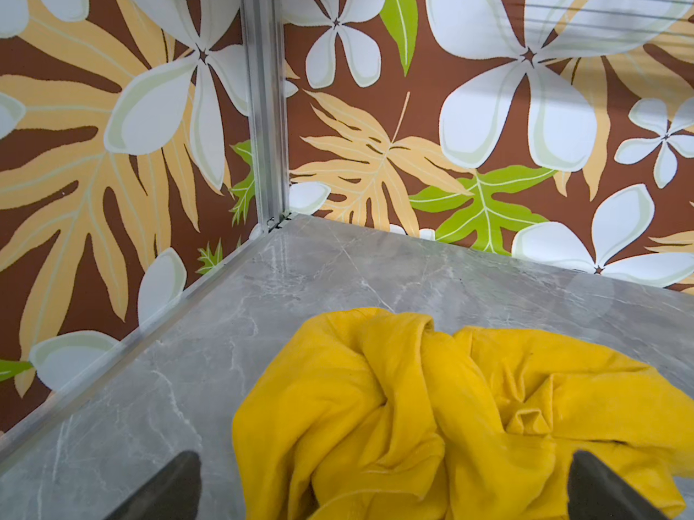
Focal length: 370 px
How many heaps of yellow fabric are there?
Just one
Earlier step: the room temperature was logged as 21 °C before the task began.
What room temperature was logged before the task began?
The logged room temperature was 21 °C.
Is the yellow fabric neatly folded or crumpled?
The yellow fabric is crumpled in a loose heap.
How far off is the cloth at (458,413) from whoever took this picture in cm? Leave out the unit.
16.4
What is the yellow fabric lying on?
A grey marble-patterned surface
Is the camera closer to point (285,136) than to point (102,498)? Write 1 for yes and 0 for no.
0
